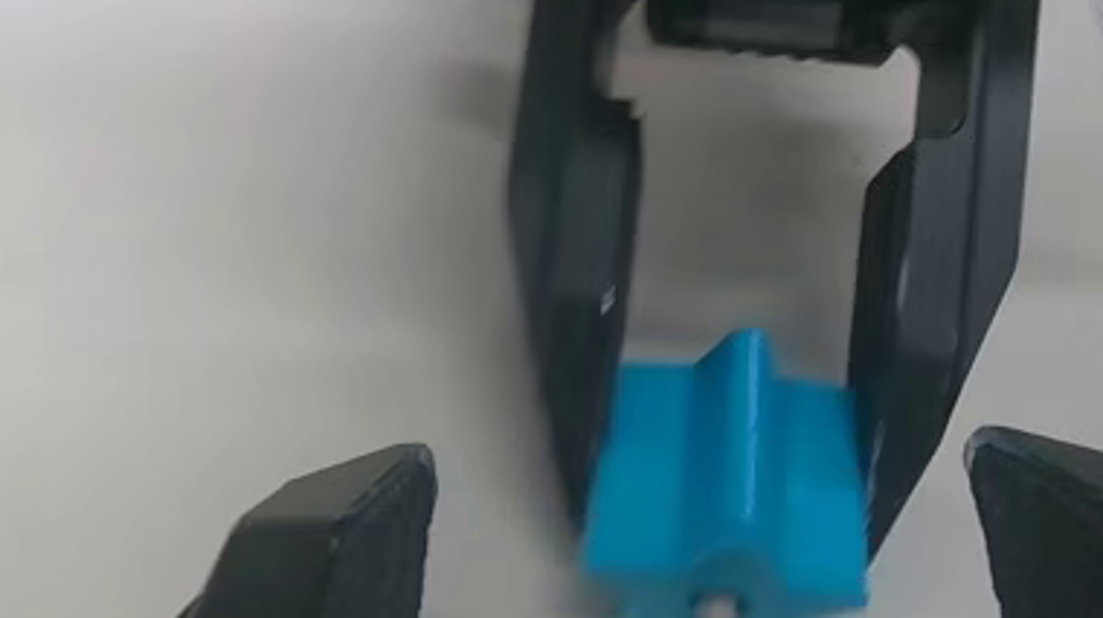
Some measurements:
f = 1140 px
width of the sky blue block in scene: 3.2 centimeters
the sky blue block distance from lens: 13.2 centimeters
